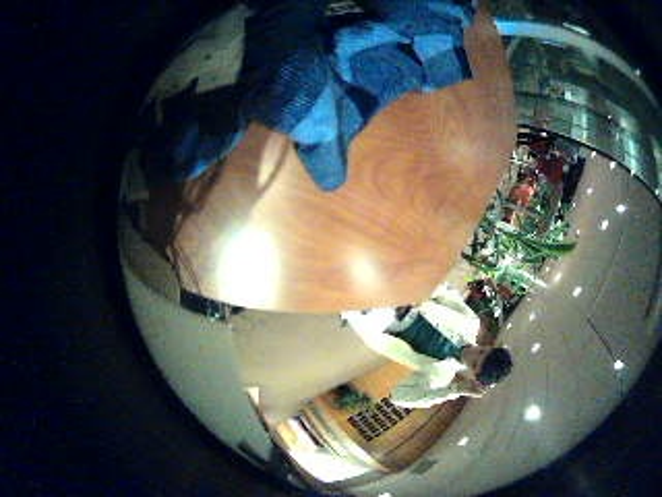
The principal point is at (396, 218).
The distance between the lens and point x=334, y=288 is sixteen centimetres.
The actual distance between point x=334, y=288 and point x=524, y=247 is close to seventy-one centimetres.
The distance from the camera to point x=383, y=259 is nineteen centimetres.
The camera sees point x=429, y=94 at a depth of thirteen centimetres.
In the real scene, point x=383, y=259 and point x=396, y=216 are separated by six centimetres, point to point.
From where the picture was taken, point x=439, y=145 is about seventeen centimetres away.
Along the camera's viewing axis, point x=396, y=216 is seventeen centimetres out.
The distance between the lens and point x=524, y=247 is fifty-three centimetres.
